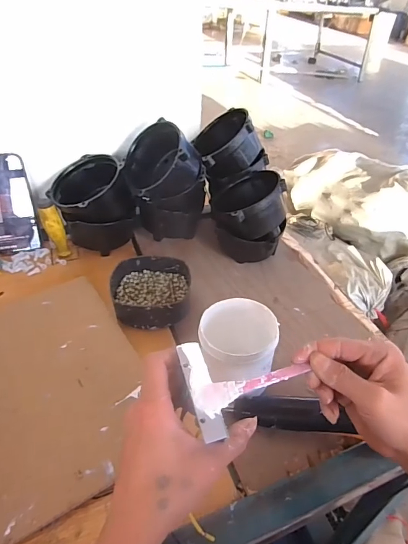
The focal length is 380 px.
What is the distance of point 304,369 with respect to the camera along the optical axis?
322 mm

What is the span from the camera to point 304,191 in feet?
5.94

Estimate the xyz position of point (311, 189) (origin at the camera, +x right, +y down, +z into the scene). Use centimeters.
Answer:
(51.7, -39.0, 178.6)

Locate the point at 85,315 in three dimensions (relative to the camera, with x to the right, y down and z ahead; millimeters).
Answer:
(-173, 66, 576)

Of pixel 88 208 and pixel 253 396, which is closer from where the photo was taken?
pixel 253 396

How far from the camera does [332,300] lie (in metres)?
0.64

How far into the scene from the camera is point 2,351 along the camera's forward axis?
0.53 m

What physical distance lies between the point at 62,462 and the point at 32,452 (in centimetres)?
3.8

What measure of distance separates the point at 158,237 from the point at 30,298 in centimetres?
24.7

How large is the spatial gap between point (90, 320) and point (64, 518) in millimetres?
260

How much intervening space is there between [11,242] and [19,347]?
254 millimetres

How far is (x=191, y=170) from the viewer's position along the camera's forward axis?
655mm

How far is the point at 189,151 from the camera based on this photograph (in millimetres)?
645

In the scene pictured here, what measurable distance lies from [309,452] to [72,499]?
266mm

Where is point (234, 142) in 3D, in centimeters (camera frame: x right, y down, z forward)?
(5.9, -22.7, 68.2)

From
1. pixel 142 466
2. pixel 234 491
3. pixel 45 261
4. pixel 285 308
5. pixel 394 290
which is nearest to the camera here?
pixel 142 466

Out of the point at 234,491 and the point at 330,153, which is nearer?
the point at 234,491

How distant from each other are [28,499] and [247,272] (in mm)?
466

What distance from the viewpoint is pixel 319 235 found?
1593 millimetres

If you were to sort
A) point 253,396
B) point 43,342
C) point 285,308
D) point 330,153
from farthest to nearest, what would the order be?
point 330,153
point 285,308
point 43,342
point 253,396

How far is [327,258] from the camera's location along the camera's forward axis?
1.52 meters

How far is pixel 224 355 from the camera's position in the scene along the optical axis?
0.42 m

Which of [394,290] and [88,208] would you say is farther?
[394,290]
